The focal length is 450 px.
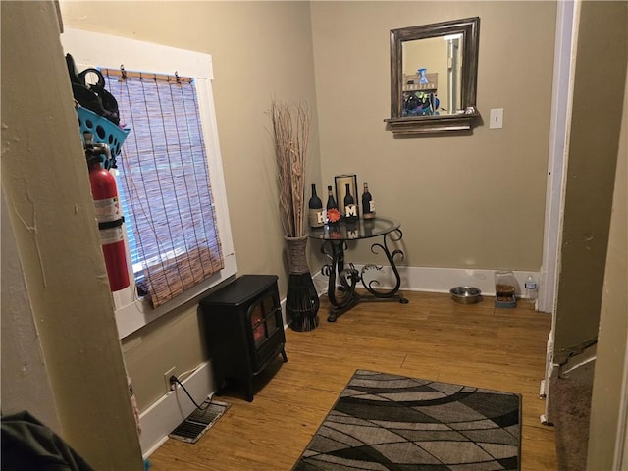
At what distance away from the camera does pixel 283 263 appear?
3.10 meters

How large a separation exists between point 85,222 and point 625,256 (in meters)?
0.95

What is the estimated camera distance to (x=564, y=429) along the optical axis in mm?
1710

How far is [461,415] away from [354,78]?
245 centimetres

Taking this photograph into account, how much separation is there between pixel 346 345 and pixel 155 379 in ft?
3.91

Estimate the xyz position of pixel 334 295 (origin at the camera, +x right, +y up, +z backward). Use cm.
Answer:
(15, -44, -325)

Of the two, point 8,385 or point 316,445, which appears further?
point 316,445

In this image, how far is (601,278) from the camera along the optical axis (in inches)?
65.2

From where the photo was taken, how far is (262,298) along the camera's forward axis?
2375 millimetres

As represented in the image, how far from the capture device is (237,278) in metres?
2.57

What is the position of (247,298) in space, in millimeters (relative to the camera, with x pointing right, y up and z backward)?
(-330, -315, -2229)

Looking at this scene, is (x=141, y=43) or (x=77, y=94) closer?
(x=77, y=94)

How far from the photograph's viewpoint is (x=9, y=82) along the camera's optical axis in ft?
2.16

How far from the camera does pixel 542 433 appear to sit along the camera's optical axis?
1.91m

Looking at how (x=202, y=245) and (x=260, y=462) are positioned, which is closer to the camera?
(x=260, y=462)

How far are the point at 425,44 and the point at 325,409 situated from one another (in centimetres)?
248

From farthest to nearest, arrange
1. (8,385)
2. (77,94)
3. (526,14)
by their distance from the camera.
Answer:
(526,14) → (77,94) → (8,385)

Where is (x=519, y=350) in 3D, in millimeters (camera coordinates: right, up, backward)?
(1174, -659, -2559)

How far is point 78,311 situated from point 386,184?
2.93m

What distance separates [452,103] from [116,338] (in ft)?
9.34

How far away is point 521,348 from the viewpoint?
2.58m

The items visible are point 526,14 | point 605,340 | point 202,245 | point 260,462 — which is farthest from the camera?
point 526,14

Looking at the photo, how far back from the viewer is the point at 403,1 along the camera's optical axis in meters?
3.12
